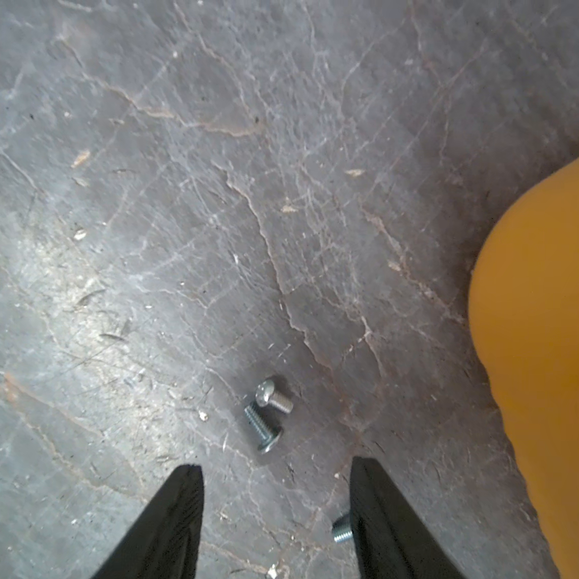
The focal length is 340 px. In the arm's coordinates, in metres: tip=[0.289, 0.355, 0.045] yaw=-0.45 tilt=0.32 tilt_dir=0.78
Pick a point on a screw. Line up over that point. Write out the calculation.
Screw: at (269, 397)
Where the gripper would land: (270, 432)
Error right in the picture ≈ 0.000 m
Error up in the picture ≈ 0.011 m
Picture right, in the arm's axes = (cos(yaw), sin(yaw)) = (cos(-0.45), sin(-0.45)) = (0.900, -0.435)
Picture up, in the arm's axes = (-sin(yaw), cos(yaw)) = (0.435, 0.900)
Move = error right × picture right + error up × picture up = 0.000 × (0.900, -0.435) + 0.011 × (0.435, 0.900) = (0.005, 0.010) m
New position = tip + move = (0.289, 0.355) + (0.005, 0.010) = (0.294, 0.365) m
Distance to move = √(0.005² + 0.010²) = 0.011 m
Lined up to begin with (within 0.02 m)? 0.011 < 0.02, so yes
